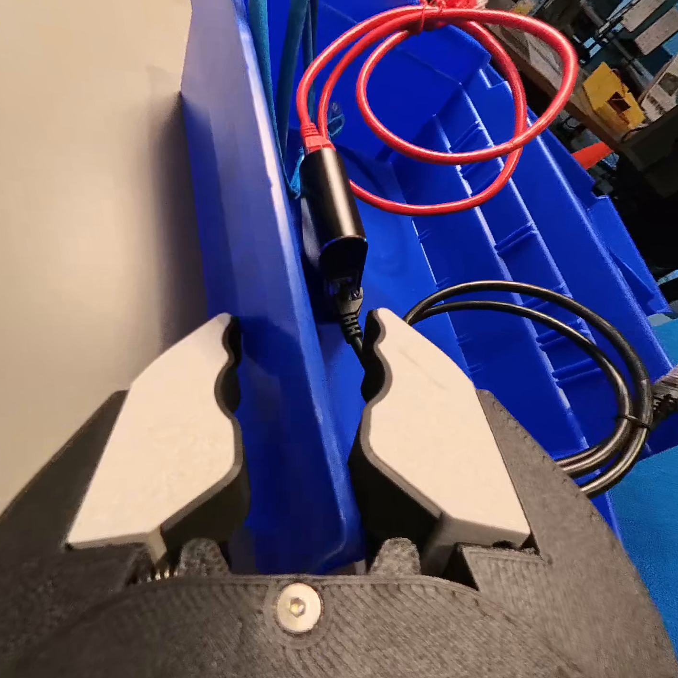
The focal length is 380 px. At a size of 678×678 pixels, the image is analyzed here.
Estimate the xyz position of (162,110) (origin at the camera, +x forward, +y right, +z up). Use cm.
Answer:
(22.9, -11.0, 14.1)

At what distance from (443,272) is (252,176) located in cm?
21.3

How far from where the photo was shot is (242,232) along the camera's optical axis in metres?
0.127

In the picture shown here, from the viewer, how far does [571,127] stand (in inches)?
166.44

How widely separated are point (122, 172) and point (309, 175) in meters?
0.105

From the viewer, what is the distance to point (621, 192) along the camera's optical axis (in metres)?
1.618

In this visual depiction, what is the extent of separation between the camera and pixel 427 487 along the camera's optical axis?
71 millimetres

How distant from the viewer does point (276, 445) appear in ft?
0.349

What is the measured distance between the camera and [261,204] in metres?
0.112

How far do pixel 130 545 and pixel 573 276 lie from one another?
0.259 meters

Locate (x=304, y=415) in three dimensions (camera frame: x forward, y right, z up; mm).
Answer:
(92, -9, -18)

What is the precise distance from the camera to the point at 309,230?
0.173 meters

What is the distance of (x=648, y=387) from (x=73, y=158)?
0.293 metres

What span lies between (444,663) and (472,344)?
25.3cm

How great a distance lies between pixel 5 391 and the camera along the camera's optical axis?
0.129 m

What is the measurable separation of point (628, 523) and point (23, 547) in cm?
50.2

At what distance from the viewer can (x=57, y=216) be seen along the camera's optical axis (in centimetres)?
16.5

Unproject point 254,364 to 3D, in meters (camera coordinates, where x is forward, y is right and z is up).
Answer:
(0.120, -0.027, -0.008)
